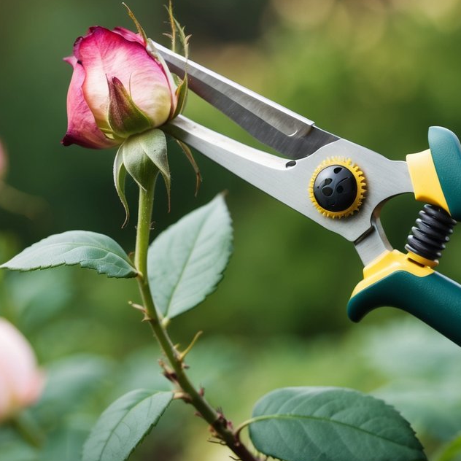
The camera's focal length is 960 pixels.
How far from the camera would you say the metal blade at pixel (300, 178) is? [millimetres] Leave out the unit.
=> 316
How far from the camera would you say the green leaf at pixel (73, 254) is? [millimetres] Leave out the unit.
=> 267
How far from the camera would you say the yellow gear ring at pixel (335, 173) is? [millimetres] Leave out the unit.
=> 310
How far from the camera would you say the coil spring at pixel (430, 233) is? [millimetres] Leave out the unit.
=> 303
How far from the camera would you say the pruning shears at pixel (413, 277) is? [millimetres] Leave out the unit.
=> 299
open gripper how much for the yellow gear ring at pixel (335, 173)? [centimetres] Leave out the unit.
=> 1.9
